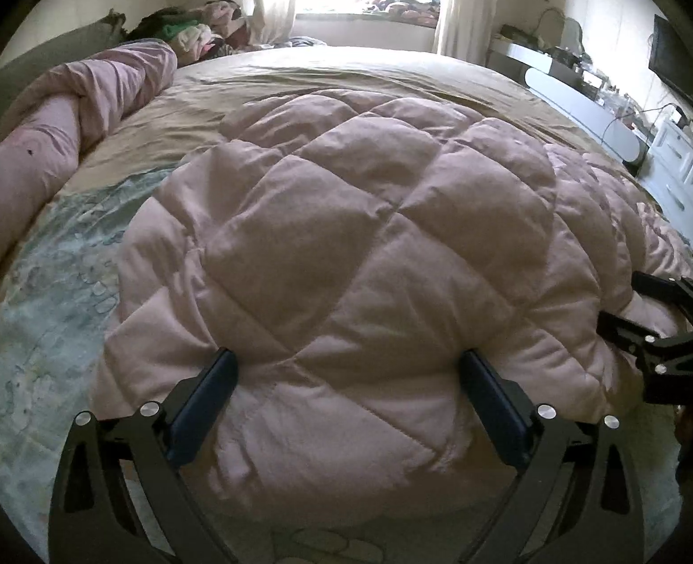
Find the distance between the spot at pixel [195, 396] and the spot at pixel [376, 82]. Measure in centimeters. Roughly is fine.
65 cm

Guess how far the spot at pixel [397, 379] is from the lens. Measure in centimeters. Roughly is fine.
10 cm

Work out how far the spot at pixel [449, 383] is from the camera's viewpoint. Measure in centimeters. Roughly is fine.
10 cm

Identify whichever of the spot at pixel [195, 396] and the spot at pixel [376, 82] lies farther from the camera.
the spot at pixel [376, 82]

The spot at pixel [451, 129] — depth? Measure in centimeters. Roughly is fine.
15 cm

